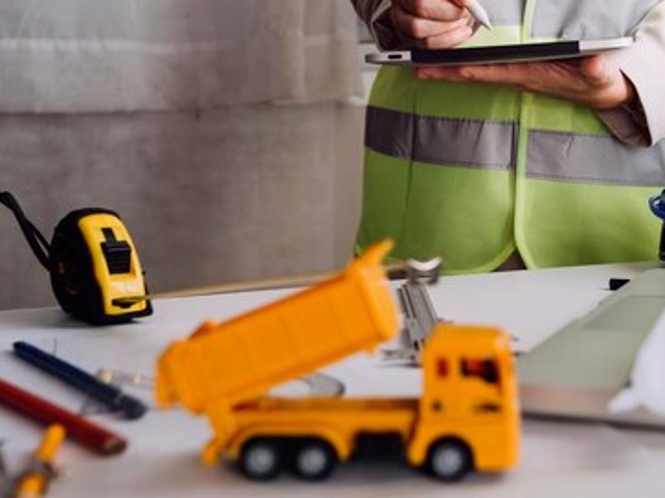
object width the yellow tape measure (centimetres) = 7
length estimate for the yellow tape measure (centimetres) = 13
